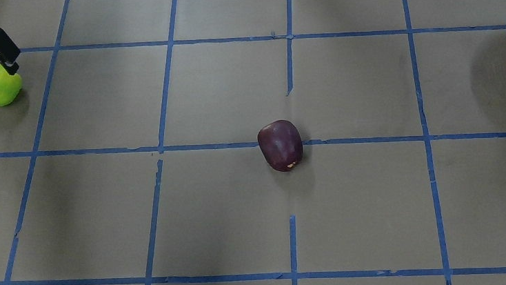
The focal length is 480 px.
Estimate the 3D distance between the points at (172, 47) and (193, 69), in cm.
7.3
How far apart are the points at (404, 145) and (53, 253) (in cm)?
64.2
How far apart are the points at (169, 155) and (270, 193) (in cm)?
20.4
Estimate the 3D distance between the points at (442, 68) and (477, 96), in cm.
8.6
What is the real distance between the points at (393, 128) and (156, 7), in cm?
56.6
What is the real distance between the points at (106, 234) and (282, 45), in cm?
49.4
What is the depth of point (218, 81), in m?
0.95
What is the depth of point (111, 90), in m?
0.95
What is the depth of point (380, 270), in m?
0.78
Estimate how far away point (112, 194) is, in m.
0.86
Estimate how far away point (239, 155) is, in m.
0.88
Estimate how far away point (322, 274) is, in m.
0.78
